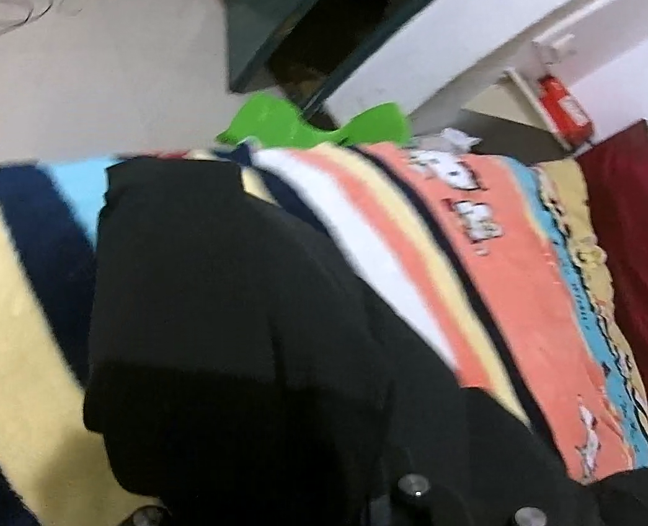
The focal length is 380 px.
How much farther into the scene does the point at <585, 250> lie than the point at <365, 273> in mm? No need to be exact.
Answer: 884
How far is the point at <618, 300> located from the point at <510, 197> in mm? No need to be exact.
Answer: 956
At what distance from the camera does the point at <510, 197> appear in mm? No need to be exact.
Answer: 692
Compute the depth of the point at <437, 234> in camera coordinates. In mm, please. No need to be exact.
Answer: 376
